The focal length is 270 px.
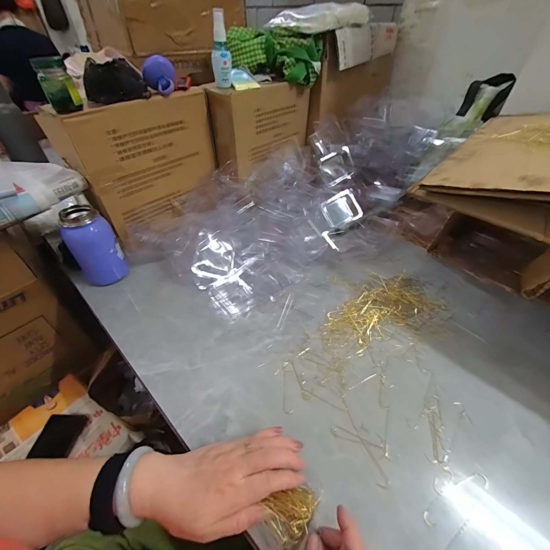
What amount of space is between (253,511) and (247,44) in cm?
83.9

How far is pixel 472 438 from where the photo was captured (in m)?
0.34

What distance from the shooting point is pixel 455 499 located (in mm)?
294

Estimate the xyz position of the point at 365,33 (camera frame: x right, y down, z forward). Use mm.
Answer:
(229, -611, 680)

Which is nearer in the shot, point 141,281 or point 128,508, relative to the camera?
point 128,508

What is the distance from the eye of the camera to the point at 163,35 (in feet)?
2.07

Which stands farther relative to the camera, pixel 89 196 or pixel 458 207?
pixel 89 196

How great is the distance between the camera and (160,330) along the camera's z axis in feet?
1.49

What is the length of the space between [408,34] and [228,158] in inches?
26.97

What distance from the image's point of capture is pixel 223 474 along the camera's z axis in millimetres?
270

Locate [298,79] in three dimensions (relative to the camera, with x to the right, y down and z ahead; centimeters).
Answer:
(5.6, -46.8, 64.3)

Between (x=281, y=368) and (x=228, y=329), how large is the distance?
11.5cm

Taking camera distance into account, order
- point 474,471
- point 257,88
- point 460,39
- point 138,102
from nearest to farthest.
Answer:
point 474,471
point 138,102
point 257,88
point 460,39

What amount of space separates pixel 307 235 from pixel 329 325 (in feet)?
0.77

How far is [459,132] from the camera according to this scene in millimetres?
696

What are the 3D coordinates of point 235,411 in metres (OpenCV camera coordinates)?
(-0.053, 0.183, 0.359)

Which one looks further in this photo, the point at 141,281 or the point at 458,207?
the point at 141,281

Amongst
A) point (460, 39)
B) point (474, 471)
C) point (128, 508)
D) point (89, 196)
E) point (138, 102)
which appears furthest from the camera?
point (460, 39)

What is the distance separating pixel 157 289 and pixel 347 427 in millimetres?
402

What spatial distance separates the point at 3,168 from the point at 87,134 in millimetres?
236

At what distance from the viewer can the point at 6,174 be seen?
49.8cm

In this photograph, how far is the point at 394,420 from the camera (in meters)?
0.35

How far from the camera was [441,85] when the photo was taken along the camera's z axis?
30.71 inches
